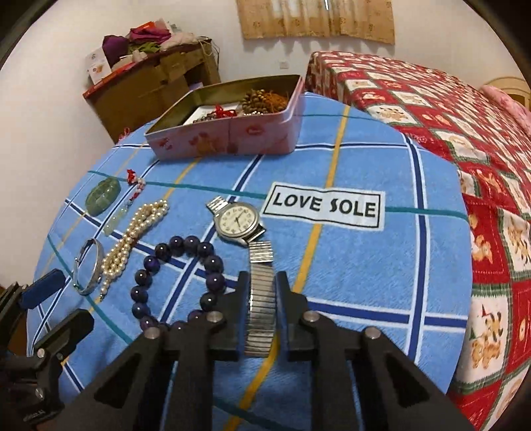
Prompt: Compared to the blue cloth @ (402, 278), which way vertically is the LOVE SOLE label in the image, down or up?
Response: up

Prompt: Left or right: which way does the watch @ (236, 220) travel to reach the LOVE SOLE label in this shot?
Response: right

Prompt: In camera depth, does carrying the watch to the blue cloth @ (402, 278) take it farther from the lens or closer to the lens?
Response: closer

